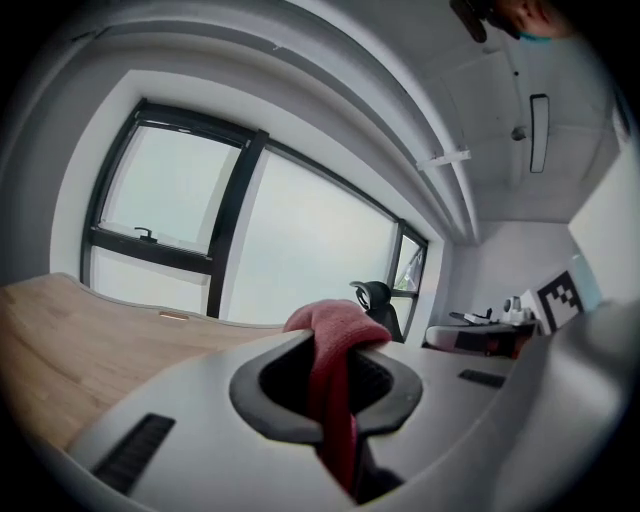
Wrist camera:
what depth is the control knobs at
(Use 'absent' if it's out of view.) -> absent
Point to the cloth. (Use 'absent' if it's out of view.) -> x=336, y=346
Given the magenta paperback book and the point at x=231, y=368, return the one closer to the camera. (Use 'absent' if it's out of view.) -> absent
